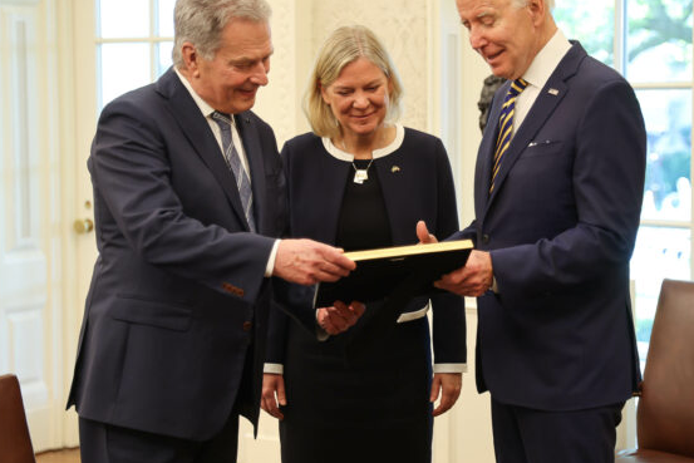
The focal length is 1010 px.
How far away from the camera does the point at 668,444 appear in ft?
10.8

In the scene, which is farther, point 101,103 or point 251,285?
point 101,103

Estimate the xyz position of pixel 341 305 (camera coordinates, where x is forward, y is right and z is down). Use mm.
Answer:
(2352, -12, 172)

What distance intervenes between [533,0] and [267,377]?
113 cm

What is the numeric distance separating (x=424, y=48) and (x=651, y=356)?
150 centimetres

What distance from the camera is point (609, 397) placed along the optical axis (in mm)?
2116

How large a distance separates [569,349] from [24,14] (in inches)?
146

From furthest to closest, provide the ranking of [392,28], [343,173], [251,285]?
[392,28] > [343,173] > [251,285]

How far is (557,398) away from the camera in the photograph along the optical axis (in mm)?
2116

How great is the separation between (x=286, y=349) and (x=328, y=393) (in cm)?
16

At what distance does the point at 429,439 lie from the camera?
102 inches

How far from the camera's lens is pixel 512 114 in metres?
2.24

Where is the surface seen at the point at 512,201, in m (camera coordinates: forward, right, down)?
(2.17, 0.36, -0.06)

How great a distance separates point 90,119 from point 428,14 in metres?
1.95

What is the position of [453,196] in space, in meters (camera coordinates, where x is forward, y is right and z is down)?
(2.63, 0.28, -0.09)

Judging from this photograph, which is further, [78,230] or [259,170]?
[78,230]

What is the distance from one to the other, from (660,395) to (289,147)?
62.4 inches

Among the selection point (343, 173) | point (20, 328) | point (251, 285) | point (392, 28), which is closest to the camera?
point (251, 285)

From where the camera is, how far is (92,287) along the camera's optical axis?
214 cm

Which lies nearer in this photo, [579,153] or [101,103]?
[579,153]

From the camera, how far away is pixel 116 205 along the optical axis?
2013mm

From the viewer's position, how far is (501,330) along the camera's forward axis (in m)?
2.22

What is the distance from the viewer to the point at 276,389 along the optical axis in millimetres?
2561
